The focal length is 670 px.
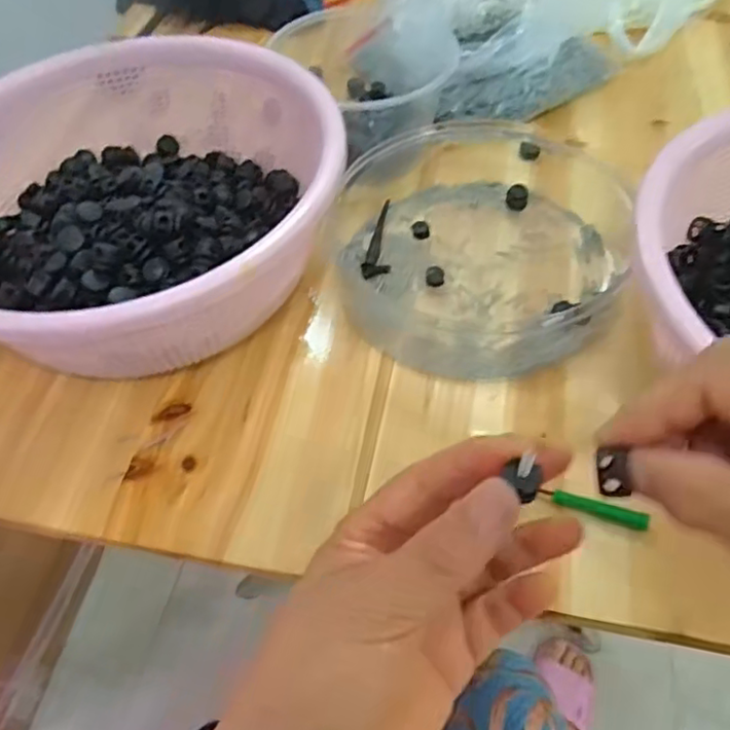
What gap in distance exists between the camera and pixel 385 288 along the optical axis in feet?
1.509

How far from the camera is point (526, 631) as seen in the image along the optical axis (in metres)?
1.064

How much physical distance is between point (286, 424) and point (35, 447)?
156mm

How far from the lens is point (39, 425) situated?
420mm

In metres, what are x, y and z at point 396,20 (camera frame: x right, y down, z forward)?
(0.028, -0.310, 0.599)

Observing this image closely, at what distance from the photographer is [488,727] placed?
1.757ft

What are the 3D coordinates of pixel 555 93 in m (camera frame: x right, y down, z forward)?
(0.162, -0.231, 0.567)

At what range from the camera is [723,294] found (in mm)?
415

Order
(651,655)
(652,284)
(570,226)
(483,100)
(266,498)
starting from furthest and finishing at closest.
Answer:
(651,655) > (483,100) > (570,226) > (266,498) > (652,284)

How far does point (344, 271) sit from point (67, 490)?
22.8 centimetres

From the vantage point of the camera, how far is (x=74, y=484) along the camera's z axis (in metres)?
0.391

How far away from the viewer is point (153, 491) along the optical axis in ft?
1.260

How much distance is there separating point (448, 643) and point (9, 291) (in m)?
0.330

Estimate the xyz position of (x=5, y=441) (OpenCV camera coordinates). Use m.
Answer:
(-0.223, 0.048, 0.413)

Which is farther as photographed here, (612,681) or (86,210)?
(612,681)

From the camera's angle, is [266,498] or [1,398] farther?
[1,398]

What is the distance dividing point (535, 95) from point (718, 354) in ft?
1.389

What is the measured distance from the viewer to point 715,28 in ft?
2.135

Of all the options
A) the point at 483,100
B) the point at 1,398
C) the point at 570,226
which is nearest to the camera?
the point at 1,398

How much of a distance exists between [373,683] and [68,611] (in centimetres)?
104.5

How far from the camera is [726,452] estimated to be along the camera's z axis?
223mm

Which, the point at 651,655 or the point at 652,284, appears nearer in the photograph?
the point at 652,284

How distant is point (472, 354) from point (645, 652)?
2.727ft
